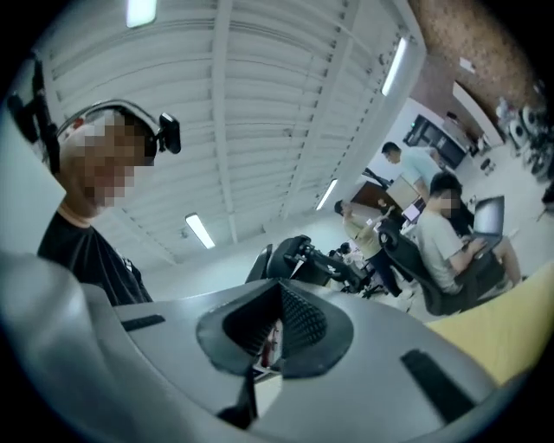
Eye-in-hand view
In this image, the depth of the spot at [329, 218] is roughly 4.62 metres.
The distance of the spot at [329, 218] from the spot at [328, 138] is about 2.90 metres.
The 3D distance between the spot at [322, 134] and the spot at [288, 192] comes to 1.57 metres.
